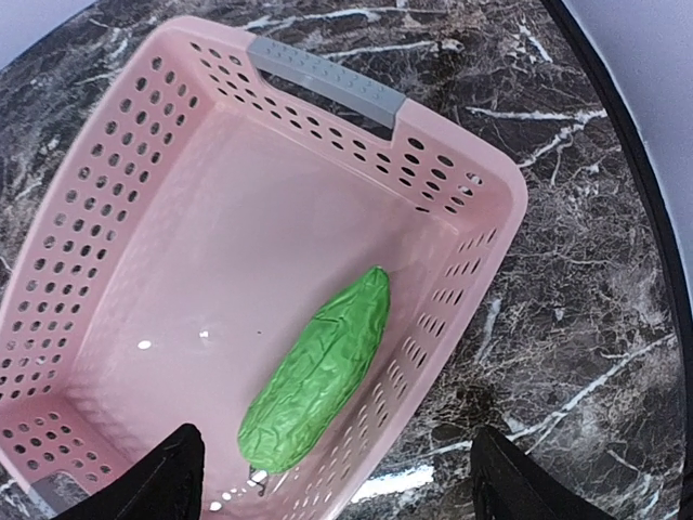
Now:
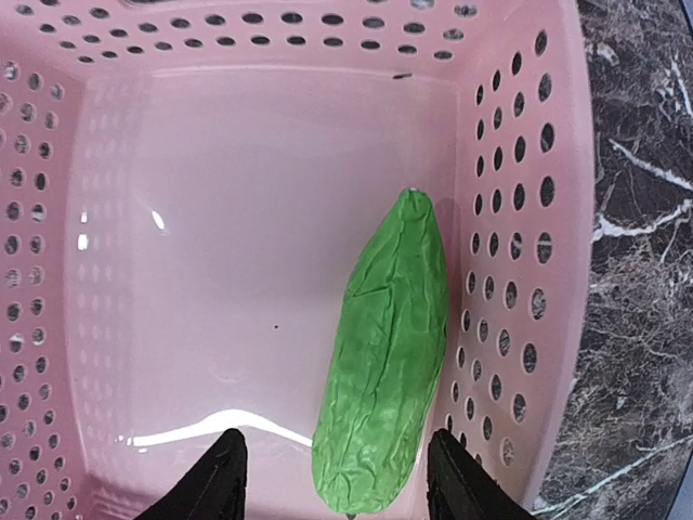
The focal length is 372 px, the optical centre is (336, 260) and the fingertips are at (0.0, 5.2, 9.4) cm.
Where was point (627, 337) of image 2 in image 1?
[539, 254]
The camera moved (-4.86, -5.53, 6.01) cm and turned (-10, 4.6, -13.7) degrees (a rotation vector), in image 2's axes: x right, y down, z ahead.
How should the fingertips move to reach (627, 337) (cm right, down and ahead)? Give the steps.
Match in image 1: (539, 254)
Lens distortion: too large to triangulate
Estimated depth ≈ 15.9 cm
Right of the camera ≈ 16.1 cm
Down from the camera ≈ 4.2 cm
From the fingertips = (right, down, depth) - fingertips = (16.1, 4.2, 15.9) - (0.0, 5.2, 9.4) = (16.1, -1.0, 6.5) cm
Between the fingers? no
